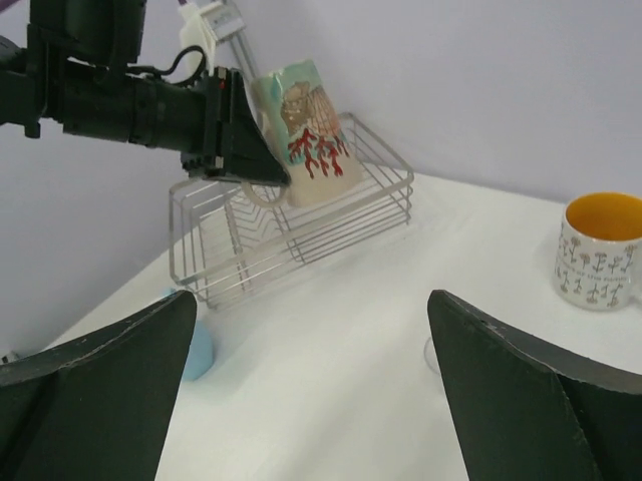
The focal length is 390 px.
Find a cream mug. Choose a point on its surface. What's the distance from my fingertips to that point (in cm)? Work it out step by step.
Where the fingertips would meet: at (311, 297), depth ≈ 14.9 cm
Cream mug: at (598, 265), depth ≈ 42.1 cm
Forward = object depth − fingertip depth = 42.1 − 14.9 = 27.2 cm
Right of the fingertips ≈ 30.5 cm
Down from the fingertips ≈ 0.3 cm
Distance = √(forward² + right² + down²) = √(27.2² + 30.5² + 0.3²) = 40.9 cm
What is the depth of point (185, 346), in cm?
13.7
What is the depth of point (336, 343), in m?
0.546
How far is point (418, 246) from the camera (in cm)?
63.7
